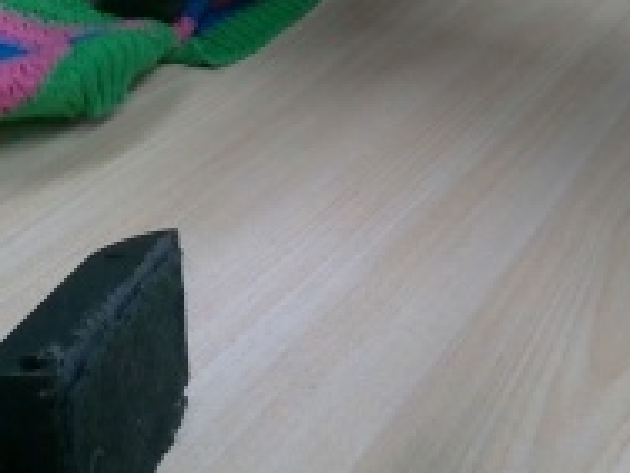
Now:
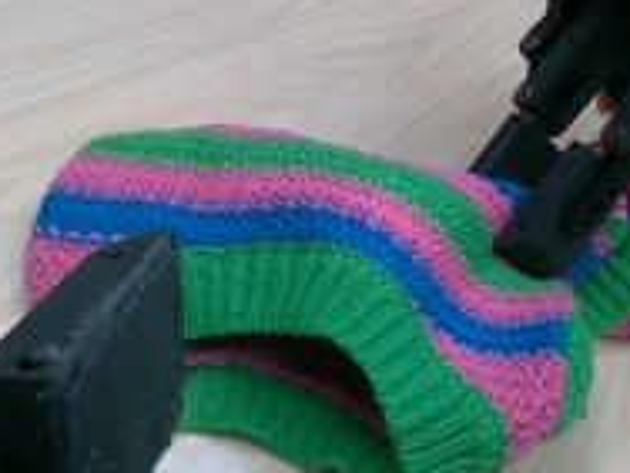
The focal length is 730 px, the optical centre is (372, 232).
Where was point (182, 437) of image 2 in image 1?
hidden
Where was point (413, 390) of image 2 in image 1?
moved
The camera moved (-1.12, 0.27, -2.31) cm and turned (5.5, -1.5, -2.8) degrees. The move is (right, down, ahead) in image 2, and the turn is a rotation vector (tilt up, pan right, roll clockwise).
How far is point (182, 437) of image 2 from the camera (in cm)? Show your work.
In image 1: hidden, so can't triangulate
Estimated depth: about 17.7 cm
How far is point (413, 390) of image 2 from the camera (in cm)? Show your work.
In image 1: it moved, so can't triangulate
Estimated depth: about 16.3 cm
